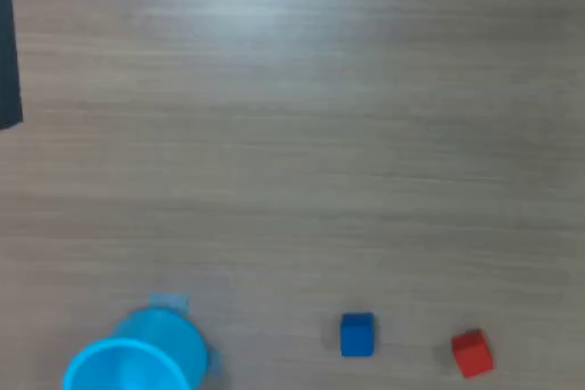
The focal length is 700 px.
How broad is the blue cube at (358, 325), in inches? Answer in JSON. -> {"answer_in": 1.0}
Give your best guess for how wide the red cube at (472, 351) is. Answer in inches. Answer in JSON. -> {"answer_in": 1.1}
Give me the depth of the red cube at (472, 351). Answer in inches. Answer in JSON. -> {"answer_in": 21.6}
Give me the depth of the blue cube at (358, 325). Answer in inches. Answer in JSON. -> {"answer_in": 21.9}
